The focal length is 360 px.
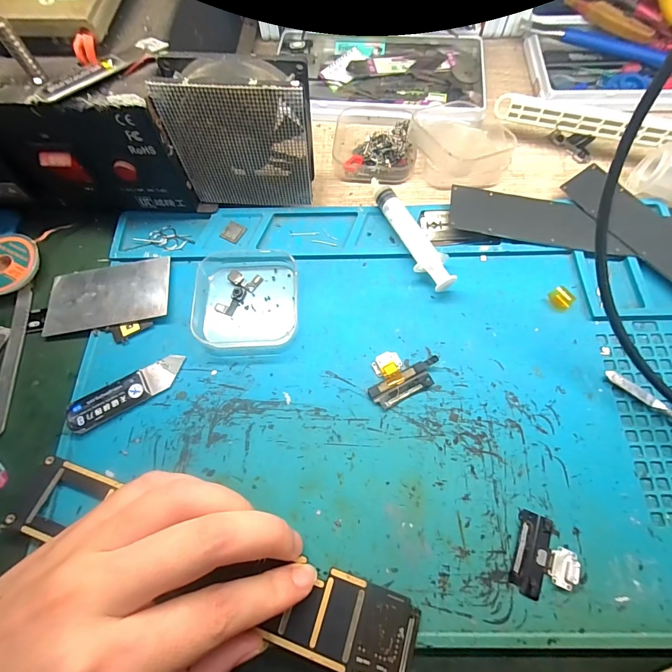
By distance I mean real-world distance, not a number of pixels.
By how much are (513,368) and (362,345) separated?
8.9cm

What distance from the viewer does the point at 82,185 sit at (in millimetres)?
228

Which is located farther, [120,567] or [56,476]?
[56,476]

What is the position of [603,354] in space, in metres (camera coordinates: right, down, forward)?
(0.157, 0.011, 0.211)

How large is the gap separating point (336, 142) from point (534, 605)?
1.036 ft

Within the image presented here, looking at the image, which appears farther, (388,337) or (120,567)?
(388,337)

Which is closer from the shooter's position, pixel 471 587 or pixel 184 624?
pixel 184 624

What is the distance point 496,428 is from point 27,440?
262 millimetres

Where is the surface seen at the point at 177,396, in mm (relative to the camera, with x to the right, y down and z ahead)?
(-92, 35, 209)

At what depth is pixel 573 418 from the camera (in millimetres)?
198

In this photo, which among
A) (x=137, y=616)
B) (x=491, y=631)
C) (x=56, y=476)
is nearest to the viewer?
(x=137, y=616)

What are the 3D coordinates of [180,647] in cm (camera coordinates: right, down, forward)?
(-5.4, 10.9, 12.5)

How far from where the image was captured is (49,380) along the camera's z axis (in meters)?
0.217

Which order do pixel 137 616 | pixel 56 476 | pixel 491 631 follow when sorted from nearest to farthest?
pixel 137 616, pixel 491 631, pixel 56 476

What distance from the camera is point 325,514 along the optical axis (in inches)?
7.24

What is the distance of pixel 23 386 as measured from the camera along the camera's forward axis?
0.215m

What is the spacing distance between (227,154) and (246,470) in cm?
18.6

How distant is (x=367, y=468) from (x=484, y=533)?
0.064m

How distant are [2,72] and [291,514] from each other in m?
0.275

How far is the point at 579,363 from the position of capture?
20.9cm

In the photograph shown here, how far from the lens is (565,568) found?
16.9 cm

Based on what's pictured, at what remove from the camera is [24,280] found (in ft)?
0.761

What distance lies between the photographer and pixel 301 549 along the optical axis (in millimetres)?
174
